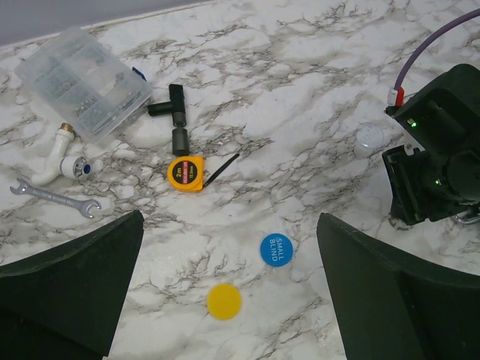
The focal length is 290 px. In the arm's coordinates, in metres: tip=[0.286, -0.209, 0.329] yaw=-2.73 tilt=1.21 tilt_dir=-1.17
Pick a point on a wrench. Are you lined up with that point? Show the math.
Wrench: pixel (84, 206)
Spot straight below the gripper: (230, 263)
Offset right in the image ≈ -0.231 m
Offset up in the image ≈ 0.086 m
Image right, in the arm's axes = (cos(yaw), sin(yaw)) = (cos(-2.73), sin(-2.73)) = (-0.916, -0.400)
Image up, in the arm's axes = (-sin(yaw), cos(yaw)) = (0.400, -0.916)
Move = offset right · image right + offset up · image up = -0.231 · (-0.916, -0.400) + 0.086 · (0.400, -0.916) = (0.246, 0.014) m
New position = tip + move = (0.286, -0.209) + (0.246, 0.014) = (0.532, -0.195) m
Length of the move = √(0.246² + 0.014²) = 0.246 m
Lined up (within 0.02 m)? 0.246 ≥ 0.02, so no
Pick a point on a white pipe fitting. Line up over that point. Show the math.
White pipe fitting: pixel (73, 166)
Spot straight below the gripper: (230, 263)
Offset right in the image ≈ -0.238 m
Offset up in the image ≈ 0.138 m
Image right, in the arm's axes = (cos(yaw), sin(yaw)) = (cos(-2.73), sin(-2.73)) = (-0.916, -0.400)
Image up, in the arm's axes = (-sin(yaw), cos(yaw)) = (0.400, -0.916)
Move = offset right · image right + offset up · image up = -0.238 · (-0.916, -0.400) + 0.138 · (0.400, -0.916) = (0.273, -0.031) m
New position = tip + move = (0.286, -0.209) + (0.273, -0.031) = (0.559, -0.240) m
Length of the move = √(0.273² + (-0.031)²) = 0.275 m
Lined up before moving (within 0.02 m)? 0.275 ≥ 0.02, so no
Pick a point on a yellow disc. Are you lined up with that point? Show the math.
Yellow disc: pixel (223, 299)
Spot straight below the gripper: (230, 263)
Offset right in the image ≈ -0.008 m
Offset up in the image ≈ -0.051 m
Image right, in the arm's axes = (cos(yaw), sin(yaw)) = (cos(-2.73), sin(-2.73)) = (-0.916, -0.400)
Image up, in the arm's axes = (-sin(yaw), cos(yaw)) = (0.400, -0.916)
Move = offset right · image right + offset up · image up = -0.008 · (-0.916, -0.400) + (-0.051) · (0.400, -0.916) = (-0.013, 0.050) m
New position = tip + move = (0.286, -0.209) + (-0.013, 0.050) = (0.273, -0.159) m
Length of the move = √((-0.013)² + 0.050²) = 0.052 m
Lined up (within 0.02 m)? 0.052 ≥ 0.02, so no
